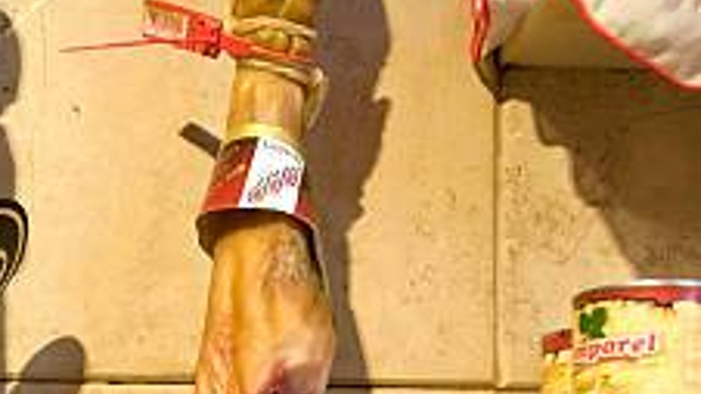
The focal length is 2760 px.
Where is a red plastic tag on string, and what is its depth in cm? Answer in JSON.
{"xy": [187, 35], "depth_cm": 143.6}
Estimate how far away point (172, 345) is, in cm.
154.9
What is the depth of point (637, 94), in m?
1.564
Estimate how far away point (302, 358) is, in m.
1.426
